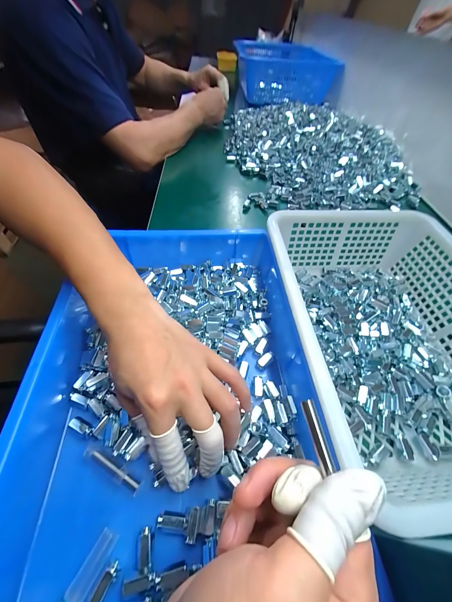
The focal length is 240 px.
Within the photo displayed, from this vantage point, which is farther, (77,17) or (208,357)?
(77,17)

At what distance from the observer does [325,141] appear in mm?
615

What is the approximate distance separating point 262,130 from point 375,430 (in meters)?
0.666

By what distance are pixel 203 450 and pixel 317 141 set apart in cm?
72.2

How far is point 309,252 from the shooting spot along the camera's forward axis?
36.1 cm

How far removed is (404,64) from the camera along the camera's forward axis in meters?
0.778

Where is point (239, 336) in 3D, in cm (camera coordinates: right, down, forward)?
(1.7, 4.4, 29.5)

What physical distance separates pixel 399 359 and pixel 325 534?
245 mm

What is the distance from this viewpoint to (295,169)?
578mm

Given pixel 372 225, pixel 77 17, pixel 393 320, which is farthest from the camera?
pixel 77 17

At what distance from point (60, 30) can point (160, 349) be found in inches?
25.83

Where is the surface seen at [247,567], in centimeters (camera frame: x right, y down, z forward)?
(0.8, 9.8, 8.9)

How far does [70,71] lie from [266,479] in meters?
0.718

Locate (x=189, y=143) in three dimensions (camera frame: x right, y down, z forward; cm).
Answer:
(-9.7, -41.4, 63.9)

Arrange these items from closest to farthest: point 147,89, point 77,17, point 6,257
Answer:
point 77,17, point 147,89, point 6,257

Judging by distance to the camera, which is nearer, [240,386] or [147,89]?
[240,386]

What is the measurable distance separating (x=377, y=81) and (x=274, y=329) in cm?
103.1

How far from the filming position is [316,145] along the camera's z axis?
1.995 ft

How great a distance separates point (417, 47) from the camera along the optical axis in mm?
760

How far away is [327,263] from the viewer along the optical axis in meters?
0.376

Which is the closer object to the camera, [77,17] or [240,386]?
[240,386]

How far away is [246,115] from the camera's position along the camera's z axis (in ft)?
2.471

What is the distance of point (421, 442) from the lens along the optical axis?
23.5 cm
